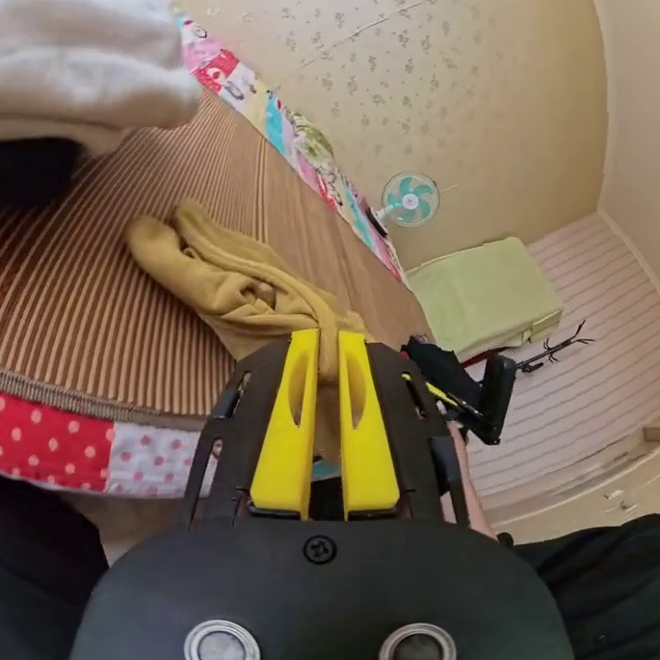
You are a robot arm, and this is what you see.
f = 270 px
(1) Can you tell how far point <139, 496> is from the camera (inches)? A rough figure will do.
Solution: 7 inches
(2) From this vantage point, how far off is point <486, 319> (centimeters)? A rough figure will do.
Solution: 234 centimeters
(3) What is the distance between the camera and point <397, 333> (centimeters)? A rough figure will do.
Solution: 104 centimeters
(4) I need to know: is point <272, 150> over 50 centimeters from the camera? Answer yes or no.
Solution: yes
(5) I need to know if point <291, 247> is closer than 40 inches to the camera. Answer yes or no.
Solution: yes
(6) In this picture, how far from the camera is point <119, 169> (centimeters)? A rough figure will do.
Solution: 26 centimeters
